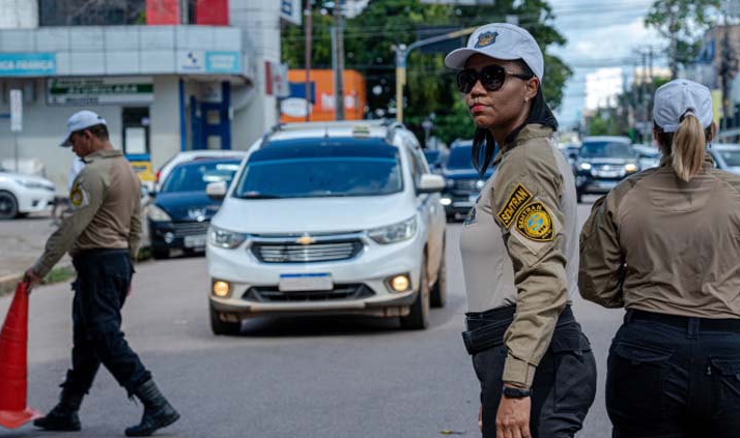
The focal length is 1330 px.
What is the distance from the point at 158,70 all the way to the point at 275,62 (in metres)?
9.03

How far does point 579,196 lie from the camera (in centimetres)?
3719

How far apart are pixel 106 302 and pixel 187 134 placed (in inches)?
1481

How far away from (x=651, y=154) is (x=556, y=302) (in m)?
58.6

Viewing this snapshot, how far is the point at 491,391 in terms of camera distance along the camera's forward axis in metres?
3.66

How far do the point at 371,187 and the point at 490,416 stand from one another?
870 cm

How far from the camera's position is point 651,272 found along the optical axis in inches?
156

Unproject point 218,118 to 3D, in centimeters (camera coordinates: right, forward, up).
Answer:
(-551, 4833, 365)

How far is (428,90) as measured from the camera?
69.0m

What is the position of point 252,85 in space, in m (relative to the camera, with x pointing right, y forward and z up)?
(-4.28, 48.49, 4.86)

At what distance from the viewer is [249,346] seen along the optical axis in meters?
11.2

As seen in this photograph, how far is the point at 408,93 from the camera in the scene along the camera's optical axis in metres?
70.9

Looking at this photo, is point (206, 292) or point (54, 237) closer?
point (54, 237)

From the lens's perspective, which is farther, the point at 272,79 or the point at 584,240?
the point at 272,79

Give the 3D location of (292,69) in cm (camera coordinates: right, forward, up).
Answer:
(-403, 6954, 778)

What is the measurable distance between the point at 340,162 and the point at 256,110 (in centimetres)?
3674

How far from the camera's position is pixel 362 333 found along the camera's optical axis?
38.6 ft

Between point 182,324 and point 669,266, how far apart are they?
30.5 ft

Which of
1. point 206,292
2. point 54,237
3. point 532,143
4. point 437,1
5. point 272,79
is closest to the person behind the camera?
point 532,143

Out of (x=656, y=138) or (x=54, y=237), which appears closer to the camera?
(x=656, y=138)

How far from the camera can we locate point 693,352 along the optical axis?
3.84m

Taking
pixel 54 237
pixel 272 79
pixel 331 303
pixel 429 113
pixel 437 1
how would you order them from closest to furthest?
pixel 54 237
pixel 331 303
pixel 437 1
pixel 272 79
pixel 429 113

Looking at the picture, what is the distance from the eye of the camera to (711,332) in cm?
387
